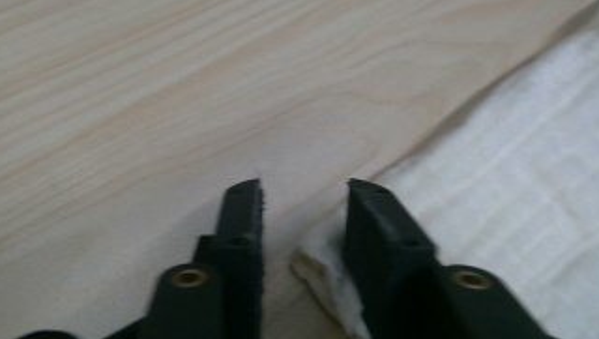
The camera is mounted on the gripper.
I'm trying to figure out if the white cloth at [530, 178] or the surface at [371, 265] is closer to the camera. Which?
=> surface at [371, 265]
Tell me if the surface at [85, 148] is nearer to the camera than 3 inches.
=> No
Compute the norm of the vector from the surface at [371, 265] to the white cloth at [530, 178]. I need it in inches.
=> 3.1
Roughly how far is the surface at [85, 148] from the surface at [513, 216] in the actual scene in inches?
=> 5.1
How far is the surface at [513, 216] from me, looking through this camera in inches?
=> 4.9
